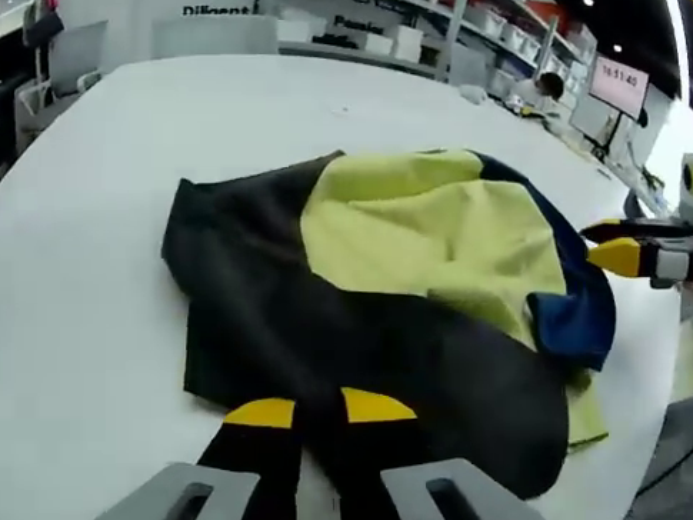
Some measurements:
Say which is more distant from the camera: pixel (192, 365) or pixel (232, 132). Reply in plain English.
Between pixel (192, 365) and pixel (232, 132), the more distant from the lens is pixel (232, 132).
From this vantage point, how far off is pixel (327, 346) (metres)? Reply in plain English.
Along the camera's viewing axis, pixel (327, 346) is 0.123 m out.
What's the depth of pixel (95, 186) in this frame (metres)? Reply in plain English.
The camera depth at pixel (95, 186) is 0.192 m.
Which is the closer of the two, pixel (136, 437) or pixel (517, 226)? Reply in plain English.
Between pixel (136, 437) and pixel (517, 226), the one more in the foreground is pixel (136, 437).
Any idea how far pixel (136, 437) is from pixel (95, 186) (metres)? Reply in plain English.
The distance of pixel (136, 437) from pixel (95, 186) is about 0.218 m.
